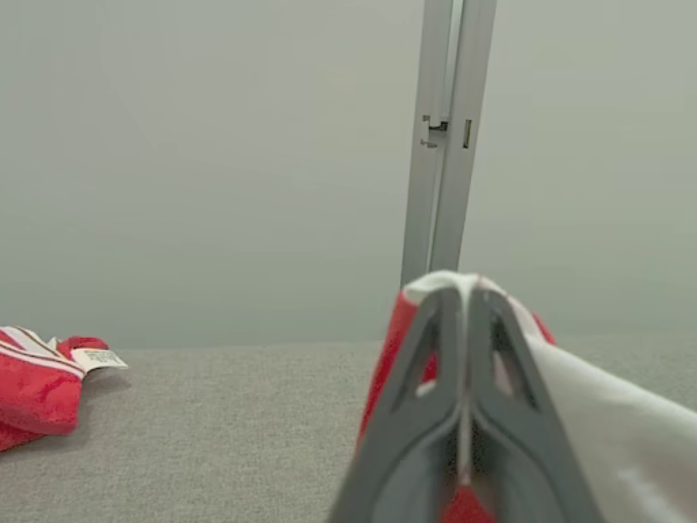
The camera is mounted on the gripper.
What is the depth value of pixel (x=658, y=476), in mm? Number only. 110
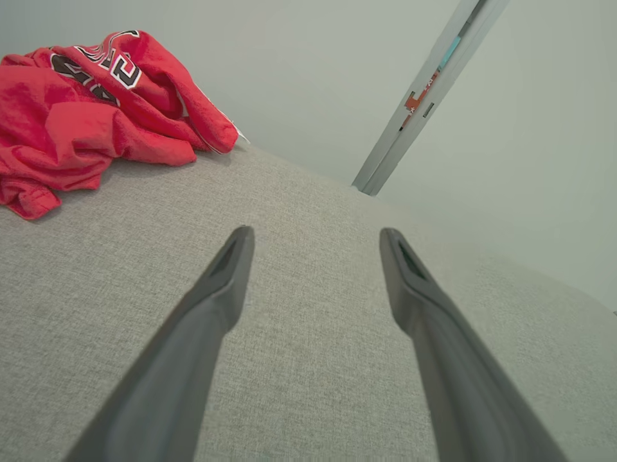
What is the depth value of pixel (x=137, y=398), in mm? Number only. 56
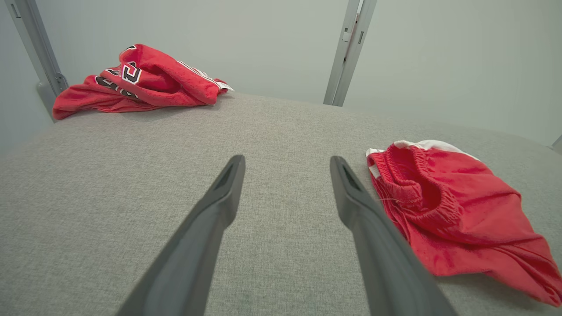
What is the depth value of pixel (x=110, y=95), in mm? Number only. 330
